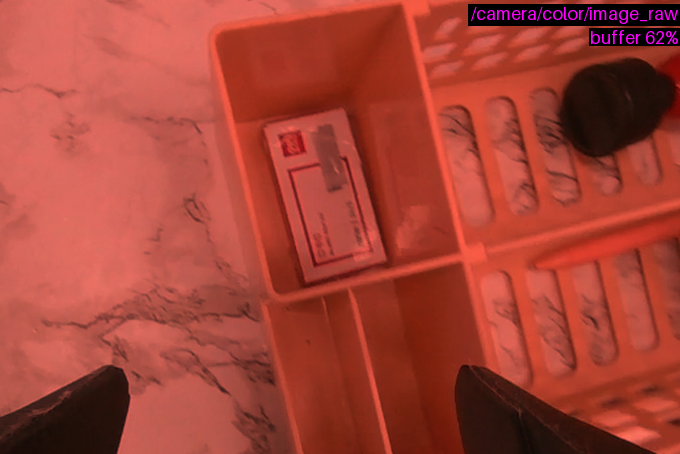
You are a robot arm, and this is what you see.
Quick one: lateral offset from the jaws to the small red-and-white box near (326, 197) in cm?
1.1 cm right.

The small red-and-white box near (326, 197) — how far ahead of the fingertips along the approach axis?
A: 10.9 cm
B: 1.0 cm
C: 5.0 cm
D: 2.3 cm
A

